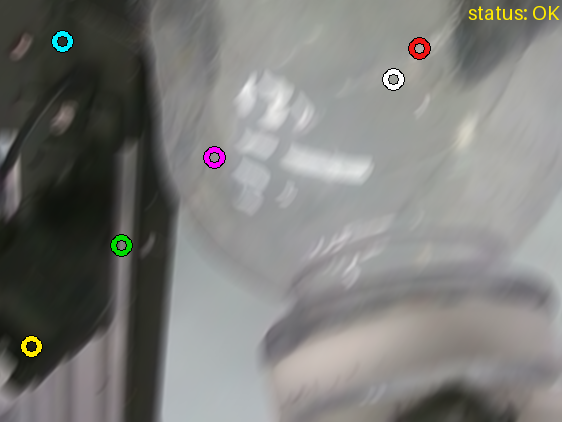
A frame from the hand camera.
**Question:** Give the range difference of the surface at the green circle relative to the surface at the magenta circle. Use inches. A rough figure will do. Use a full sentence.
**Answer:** Depth-wise, the surface at the green circle exceeds the surface at the magenta circle by 17in.

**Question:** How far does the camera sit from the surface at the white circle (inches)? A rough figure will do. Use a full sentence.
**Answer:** The estimated depth of the surface at the white circle from the camera is 3in.

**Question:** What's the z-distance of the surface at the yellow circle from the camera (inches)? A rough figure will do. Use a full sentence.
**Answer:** In this image, the depth of the surface at the yellow circle is roughly 15in.

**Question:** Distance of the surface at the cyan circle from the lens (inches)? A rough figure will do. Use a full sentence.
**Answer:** The depth of the surface at the cyan circle is 17in.

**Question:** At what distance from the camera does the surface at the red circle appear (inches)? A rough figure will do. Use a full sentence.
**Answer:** The distance from the camera to the surface at the red circle is 3in.

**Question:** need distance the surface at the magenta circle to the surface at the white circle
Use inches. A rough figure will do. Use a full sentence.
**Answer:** Measured in 3D, the distance from the surface at the magenta circle to the surface at the white circle is 1in.

